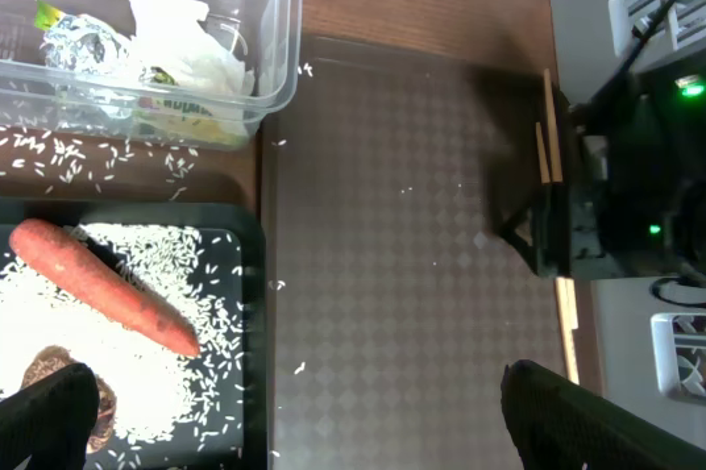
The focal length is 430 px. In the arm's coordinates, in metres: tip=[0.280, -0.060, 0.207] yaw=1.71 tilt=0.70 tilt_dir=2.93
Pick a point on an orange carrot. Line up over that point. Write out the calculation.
Orange carrot: pixel (53, 253)
Where the gripper would land: (212, 339)
Gap right in the image ≈ -0.098 m
Gap up in the image ≈ 0.051 m
Image right, in the arm's axes = (cos(yaw), sin(yaw)) = (cos(1.71), sin(1.71)) = (-0.139, 0.990)
Image up, in the arm's axes = (-sin(yaw), cos(yaw)) = (-0.990, -0.139)
Move = gap right · image right + gap up · image up = -0.098 · (-0.139, 0.990) + 0.051 · (-0.990, -0.139) = (-0.037, -0.104) m
Target = tip + move = (0.280, -0.060) + (-0.037, -0.104) = (0.243, -0.164) m
Distance to move = √((-0.037)² + (-0.104)²) = 0.110 m
Lined up before moving (within 0.02 m)? 0.110 ≥ 0.02, so no
